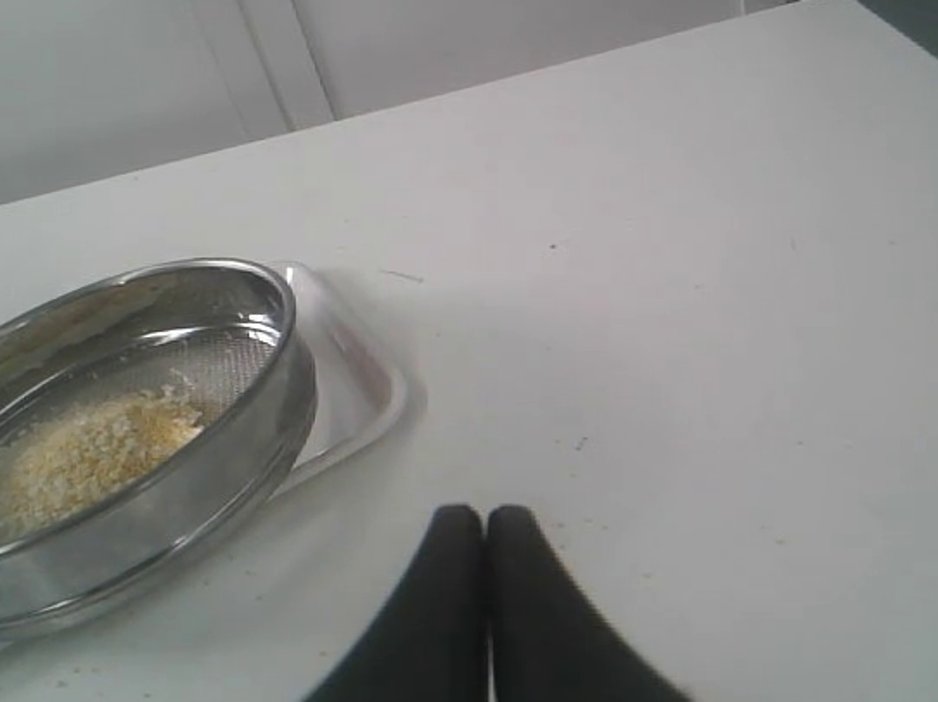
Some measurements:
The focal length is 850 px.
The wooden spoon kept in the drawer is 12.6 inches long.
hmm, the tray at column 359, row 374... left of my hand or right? Left
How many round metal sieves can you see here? There is one round metal sieve.
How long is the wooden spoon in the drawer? The wooden spoon is 12.6 inches long.
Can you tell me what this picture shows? A round metal sieve holding pale yellowish crumbs rests on a clear plastic tray on a white surface, with two dark gripper fingers at the bottom edge.
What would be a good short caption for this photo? Sieve of crumbs on a white table
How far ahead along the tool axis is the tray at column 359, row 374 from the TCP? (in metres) 0.287m
